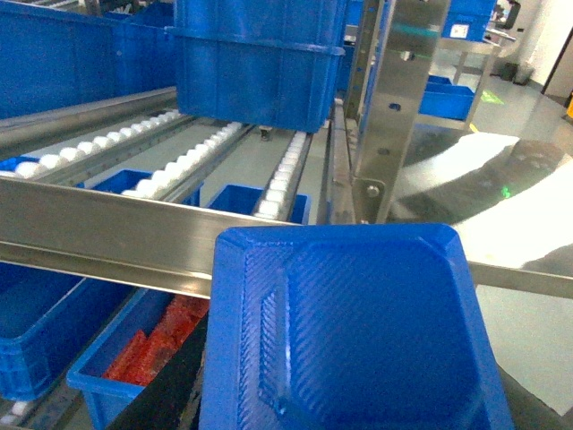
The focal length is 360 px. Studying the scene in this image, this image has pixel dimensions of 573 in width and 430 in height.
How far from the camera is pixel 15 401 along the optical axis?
0.713 meters

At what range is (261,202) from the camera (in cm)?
41.4

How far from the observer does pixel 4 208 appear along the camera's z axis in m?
0.342

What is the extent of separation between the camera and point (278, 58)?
0.701 metres

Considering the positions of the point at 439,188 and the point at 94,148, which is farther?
the point at 439,188

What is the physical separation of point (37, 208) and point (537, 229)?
71.7 cm

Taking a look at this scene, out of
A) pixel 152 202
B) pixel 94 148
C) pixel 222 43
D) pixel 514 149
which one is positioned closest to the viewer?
pixel 152 202

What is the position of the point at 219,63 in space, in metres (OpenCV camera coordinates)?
(-0.150, -0.324, 0.723)

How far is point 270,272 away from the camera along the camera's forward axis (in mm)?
66

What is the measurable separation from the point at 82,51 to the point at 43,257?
488 mm

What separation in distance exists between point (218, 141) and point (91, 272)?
344 mm

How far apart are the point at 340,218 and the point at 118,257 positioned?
0.220m

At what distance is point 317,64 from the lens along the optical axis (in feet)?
2.278

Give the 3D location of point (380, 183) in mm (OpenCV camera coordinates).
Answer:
(101, -48, 425)

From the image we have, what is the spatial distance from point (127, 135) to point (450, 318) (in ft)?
2.121

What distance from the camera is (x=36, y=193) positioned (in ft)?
1.085

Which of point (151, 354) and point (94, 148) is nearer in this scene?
point (94, 148)

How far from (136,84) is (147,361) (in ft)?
2.041

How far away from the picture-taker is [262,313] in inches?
2.51

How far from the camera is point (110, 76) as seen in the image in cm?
76.1

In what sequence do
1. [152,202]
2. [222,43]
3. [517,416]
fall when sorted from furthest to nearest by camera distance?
[222,43] → [152,202] → [517,416]

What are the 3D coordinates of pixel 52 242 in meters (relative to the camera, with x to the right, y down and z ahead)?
(-0.239, 0.018, 0.356)

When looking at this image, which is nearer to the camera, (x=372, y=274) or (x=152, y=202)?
(x=372, y=274)
